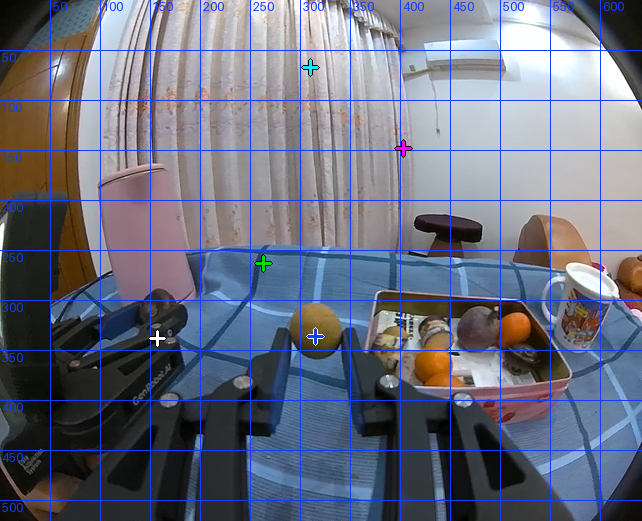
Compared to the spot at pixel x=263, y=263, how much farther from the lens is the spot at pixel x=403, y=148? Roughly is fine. roughly 1.66 m
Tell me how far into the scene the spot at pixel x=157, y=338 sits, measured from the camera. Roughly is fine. roughly 0.12 m
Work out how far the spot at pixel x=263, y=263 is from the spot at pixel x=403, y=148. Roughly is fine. roughly 2.27 m
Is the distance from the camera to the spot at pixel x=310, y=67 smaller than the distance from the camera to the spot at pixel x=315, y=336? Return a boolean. false
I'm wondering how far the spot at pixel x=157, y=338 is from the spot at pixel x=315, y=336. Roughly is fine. roughly 0.09 m
